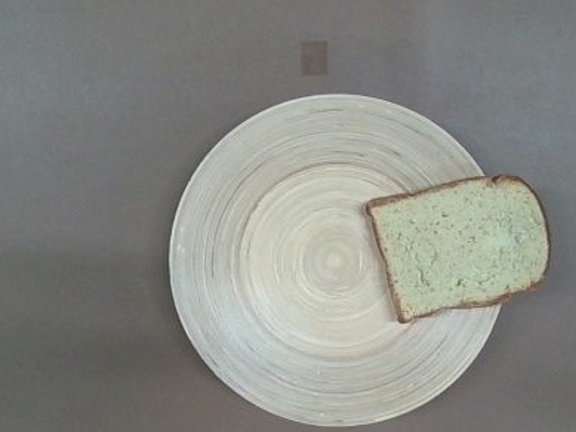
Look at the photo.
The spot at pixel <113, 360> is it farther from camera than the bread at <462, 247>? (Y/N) Y
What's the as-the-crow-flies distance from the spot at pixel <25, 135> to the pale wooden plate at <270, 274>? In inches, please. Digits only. 10.5
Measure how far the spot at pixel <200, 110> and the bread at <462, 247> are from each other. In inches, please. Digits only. 10.6
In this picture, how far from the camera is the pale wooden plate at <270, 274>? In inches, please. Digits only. 21.3
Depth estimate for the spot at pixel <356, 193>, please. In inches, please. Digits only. 20.9
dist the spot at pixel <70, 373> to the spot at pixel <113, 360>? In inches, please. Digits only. 1.8
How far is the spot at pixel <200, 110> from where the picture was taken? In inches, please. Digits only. 21.5
